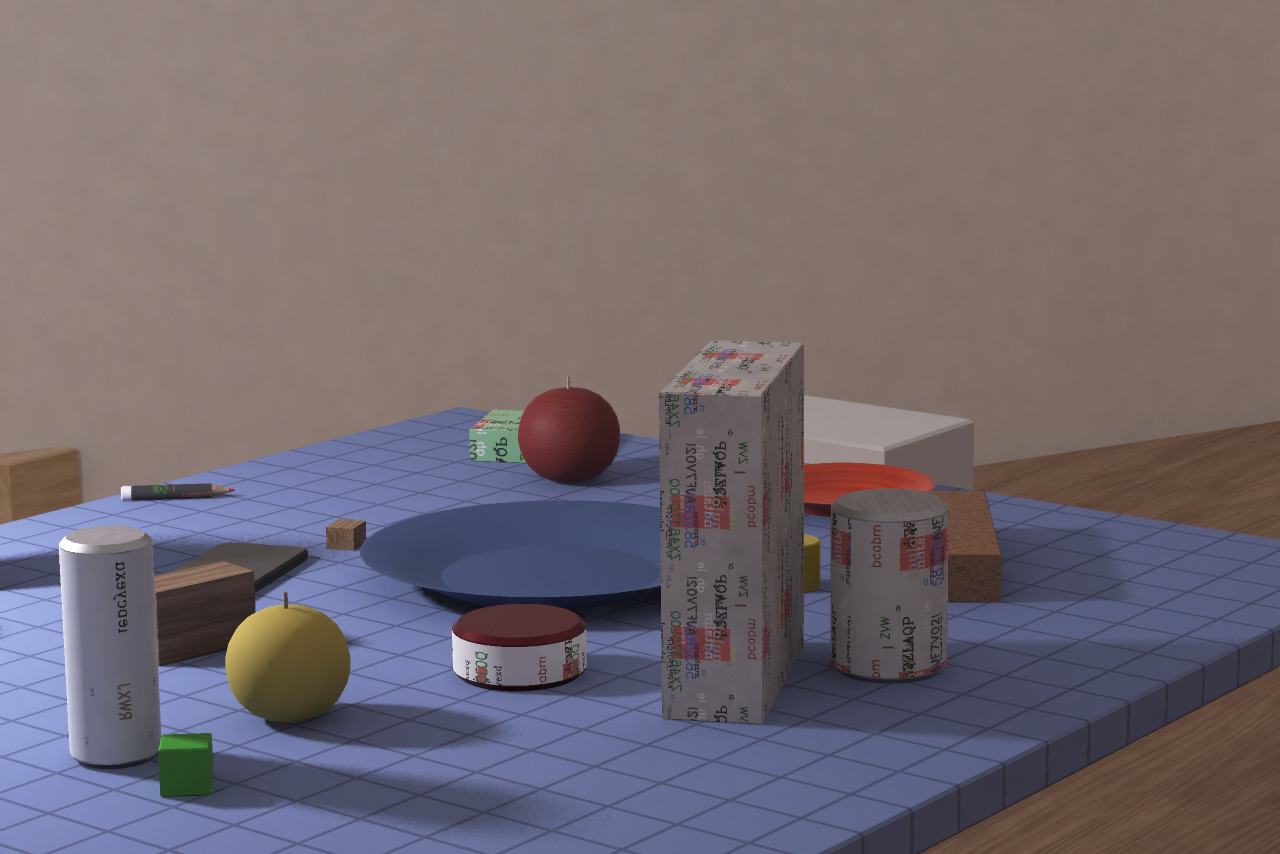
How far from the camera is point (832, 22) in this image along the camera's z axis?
513.5 cm

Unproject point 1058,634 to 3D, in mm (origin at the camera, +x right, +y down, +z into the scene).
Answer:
(277, 137, 1983)

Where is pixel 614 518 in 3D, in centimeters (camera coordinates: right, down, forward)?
(-1.9, 6.8, 223.0)

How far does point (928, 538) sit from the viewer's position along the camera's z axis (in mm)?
1863

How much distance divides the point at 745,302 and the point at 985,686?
3.301 metres

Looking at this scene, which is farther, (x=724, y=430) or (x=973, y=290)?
(x=973, y=290)

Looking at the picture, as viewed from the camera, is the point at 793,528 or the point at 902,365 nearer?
the point at 793,528

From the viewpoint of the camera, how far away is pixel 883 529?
185.5cm

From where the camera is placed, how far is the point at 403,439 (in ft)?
8.458

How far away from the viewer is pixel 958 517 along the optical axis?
2.151m

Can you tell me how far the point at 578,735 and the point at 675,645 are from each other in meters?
0.080

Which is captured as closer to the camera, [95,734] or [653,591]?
[95,734]

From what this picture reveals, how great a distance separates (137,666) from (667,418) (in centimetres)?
34.1

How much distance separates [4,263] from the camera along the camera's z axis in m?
4.492

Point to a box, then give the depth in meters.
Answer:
[731,530], 1.780 meters

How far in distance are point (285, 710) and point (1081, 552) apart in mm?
670

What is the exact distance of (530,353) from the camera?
496.3cm

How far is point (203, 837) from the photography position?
1623 millimetres
